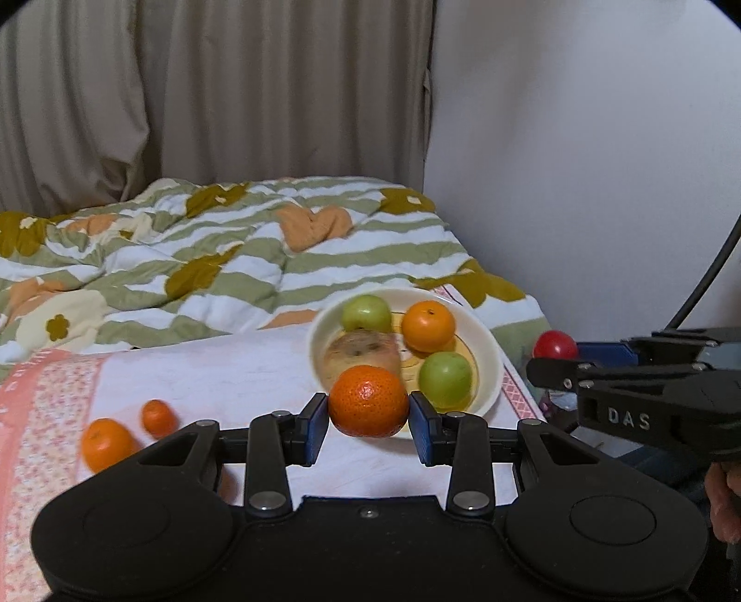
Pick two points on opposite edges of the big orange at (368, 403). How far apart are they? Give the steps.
Physical size ≈ 2.9 cm
Opposite edges: (366, 436), (371, 366)
Size in the image = √((371 − 366)² + (436 − 366)²) = 70 px
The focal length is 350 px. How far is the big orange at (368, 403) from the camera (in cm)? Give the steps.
Depth = focal length × physical size ÷ size in the image = 350 × 2.9 ÷ 70 = 14.5 cm
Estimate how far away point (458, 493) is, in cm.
6.5
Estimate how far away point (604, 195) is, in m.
0.59
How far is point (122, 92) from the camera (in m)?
0.77
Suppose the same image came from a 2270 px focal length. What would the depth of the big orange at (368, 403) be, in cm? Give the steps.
Depth = focal length × physical size ÷ size in the image = 2270 × 2.9 ÷ 70 = 94.0 cm
